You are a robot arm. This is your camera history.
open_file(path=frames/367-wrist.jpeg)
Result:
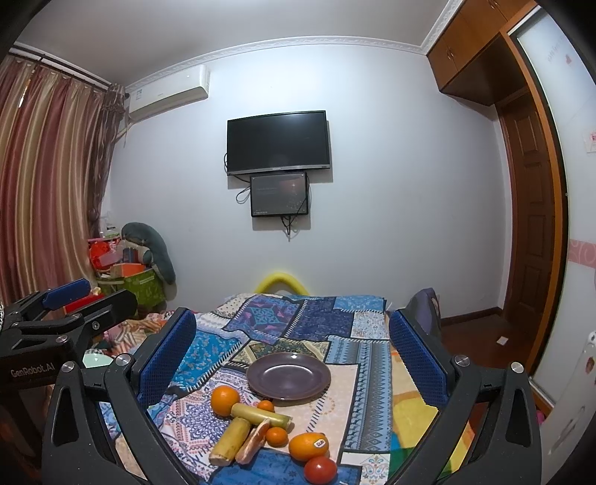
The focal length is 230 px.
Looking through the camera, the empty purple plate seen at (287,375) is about 0.5 meters away.
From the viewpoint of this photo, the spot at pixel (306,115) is 1.4 meters away.
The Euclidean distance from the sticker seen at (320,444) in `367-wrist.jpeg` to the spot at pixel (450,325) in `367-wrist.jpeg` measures 1.9 meters.
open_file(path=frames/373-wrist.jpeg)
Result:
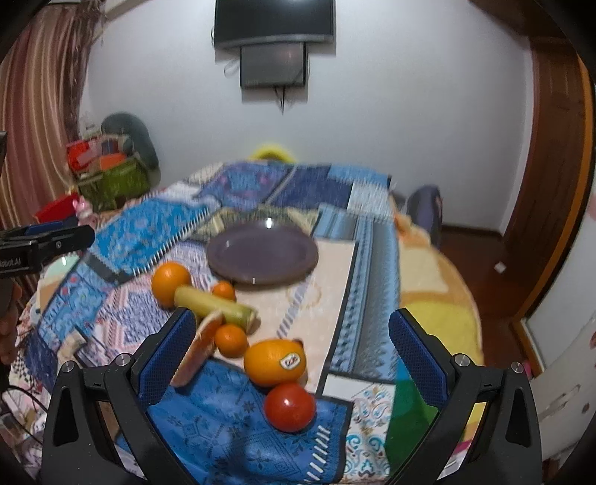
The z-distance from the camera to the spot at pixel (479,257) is 1.3 meters.
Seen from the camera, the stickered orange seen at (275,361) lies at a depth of 0.2 meters.
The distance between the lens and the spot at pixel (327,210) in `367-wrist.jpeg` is 1.6 meters.
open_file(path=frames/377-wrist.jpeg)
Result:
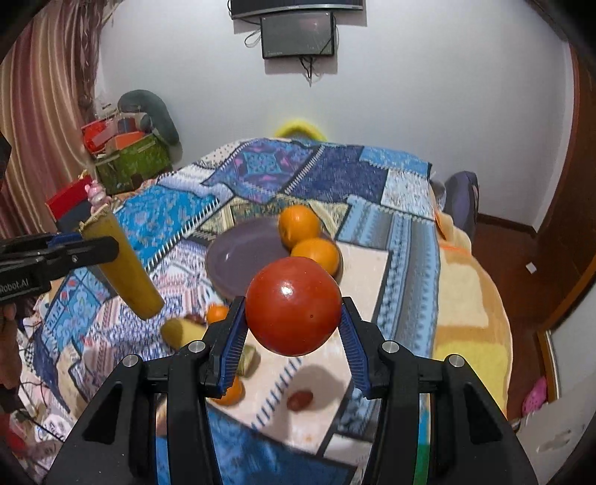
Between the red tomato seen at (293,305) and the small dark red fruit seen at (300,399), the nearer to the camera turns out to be the red tomato.
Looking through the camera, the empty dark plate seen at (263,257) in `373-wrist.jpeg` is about 0.4 meters away.
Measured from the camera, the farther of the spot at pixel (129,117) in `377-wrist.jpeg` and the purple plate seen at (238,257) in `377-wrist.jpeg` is the spot at pixel (129,117) in `377-wrist.jpeg`.
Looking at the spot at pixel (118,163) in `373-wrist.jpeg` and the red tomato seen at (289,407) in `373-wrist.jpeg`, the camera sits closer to the red tomato seen at (289,407) in `373-wrist.jpeg`.
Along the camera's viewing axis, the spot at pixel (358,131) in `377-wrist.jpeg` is 1.2 meters out.
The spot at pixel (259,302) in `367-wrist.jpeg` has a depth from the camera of 0.9 meters.
